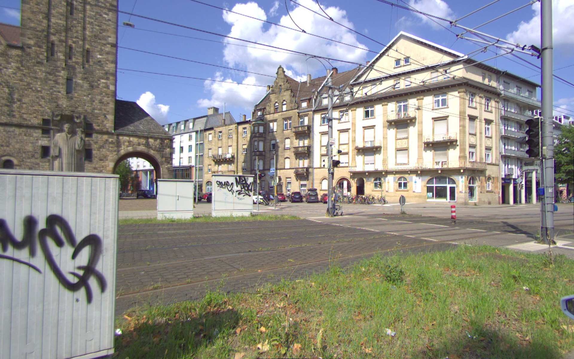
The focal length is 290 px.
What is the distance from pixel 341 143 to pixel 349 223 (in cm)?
3771

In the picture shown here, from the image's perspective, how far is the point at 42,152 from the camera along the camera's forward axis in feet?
92.3

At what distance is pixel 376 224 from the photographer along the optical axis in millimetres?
11720

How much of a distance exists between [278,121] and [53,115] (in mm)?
36371

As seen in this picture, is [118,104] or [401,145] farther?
[401,145]

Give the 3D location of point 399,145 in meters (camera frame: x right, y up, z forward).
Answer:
(16.24, 5.13, 43.20)

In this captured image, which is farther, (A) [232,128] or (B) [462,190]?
(A) [232,128]

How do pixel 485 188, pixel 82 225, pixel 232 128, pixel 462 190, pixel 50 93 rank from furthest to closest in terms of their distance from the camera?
pixel 232 128
pixel 485 188
pixel 462 190
pixel 50 93
pixel 82 225

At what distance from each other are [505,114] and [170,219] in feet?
163

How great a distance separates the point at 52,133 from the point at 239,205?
72.7ft

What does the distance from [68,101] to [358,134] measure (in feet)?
122

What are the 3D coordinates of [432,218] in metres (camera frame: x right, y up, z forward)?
(7.09, -1.76, 14.60)

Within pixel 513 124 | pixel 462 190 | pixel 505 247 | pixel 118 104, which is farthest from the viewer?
pixel 513 124

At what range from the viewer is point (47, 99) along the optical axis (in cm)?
2594

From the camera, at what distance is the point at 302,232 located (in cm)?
947

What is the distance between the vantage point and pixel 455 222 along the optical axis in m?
13.1

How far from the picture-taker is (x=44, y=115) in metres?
25.8

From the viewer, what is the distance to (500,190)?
52015mm

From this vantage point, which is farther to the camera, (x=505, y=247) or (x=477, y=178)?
(x=477, y=178)

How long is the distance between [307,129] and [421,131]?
18.9 m

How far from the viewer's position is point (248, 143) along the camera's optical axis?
201 feet

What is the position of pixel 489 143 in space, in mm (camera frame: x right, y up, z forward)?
(28583, 5241, 42056)

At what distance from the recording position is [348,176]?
47.9 m
